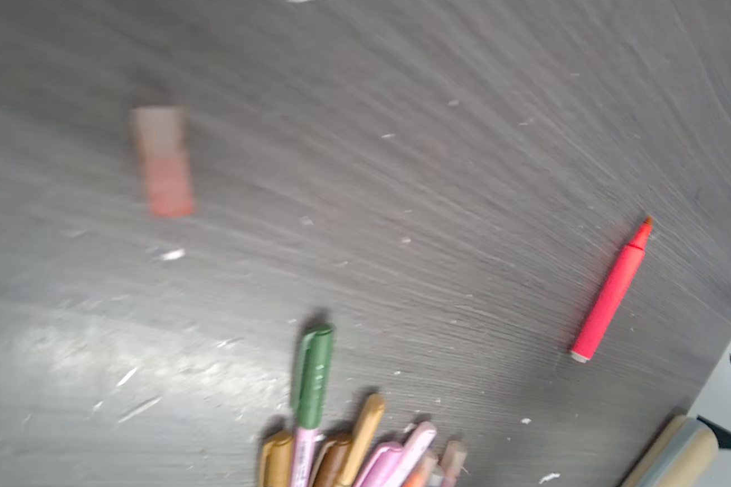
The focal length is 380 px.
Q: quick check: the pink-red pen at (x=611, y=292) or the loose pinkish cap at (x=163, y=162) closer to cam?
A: loose pinkish cap
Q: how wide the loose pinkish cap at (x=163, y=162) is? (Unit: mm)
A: 18
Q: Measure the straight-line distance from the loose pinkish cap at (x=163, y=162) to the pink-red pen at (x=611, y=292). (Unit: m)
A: 0.337
